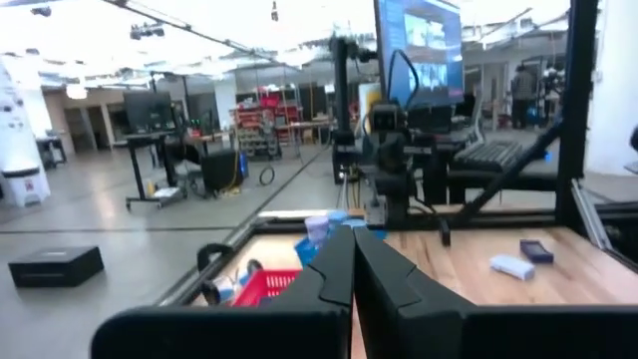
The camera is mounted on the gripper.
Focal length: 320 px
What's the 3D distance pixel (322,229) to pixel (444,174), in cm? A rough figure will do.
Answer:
51 cm.
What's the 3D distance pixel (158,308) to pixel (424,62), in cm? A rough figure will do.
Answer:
114 cm.
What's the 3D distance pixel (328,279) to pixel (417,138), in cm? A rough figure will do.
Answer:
55 cm.
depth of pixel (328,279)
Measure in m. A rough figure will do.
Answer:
0.07 m.
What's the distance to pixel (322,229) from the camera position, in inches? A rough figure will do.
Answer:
23 in.
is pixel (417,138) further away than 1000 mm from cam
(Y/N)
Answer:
N.
